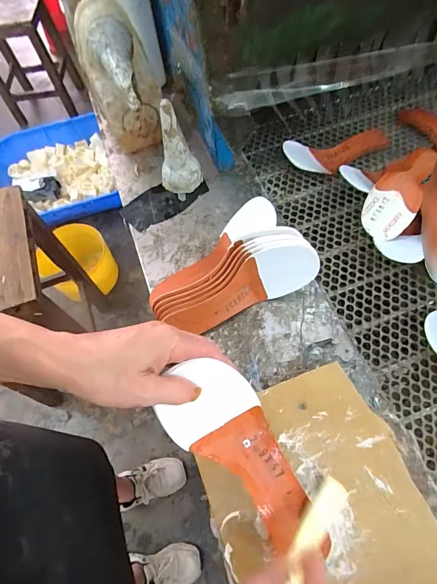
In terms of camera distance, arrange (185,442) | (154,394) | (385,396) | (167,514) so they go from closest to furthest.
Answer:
(154,394) < (185,442) < (385,396) < (167,514)

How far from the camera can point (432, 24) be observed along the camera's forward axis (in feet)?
1.776

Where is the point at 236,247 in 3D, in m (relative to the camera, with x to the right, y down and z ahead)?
(0.025, -0.061, 0.484)

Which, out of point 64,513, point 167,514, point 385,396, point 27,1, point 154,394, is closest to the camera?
point 154,394

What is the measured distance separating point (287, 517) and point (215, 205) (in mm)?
459

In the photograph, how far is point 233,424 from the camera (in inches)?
12.49

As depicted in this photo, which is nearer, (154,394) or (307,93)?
(154,394)

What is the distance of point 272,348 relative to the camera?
1.595 ft

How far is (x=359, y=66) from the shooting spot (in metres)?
0.515

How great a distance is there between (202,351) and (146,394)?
5.7cm

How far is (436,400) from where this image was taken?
0.455 metres

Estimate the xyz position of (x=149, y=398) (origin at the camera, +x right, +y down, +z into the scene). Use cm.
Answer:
(-4.7, 7.2, 24.0)

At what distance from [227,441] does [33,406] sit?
108.6 cm

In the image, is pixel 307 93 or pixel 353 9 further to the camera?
pixel 307 93

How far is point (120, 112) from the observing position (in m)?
0.605

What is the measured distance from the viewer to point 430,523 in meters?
0.329

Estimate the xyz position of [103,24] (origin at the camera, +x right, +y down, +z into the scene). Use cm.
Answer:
(-16.6, -38.7, 51.6)

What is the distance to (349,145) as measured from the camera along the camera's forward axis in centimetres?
64.5

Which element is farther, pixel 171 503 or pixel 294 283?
pixel 171 503

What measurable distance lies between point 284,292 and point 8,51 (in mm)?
2237

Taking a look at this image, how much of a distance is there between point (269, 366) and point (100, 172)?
1.415m

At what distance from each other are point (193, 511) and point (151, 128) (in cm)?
101.5

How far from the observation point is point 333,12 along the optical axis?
0.450 metres
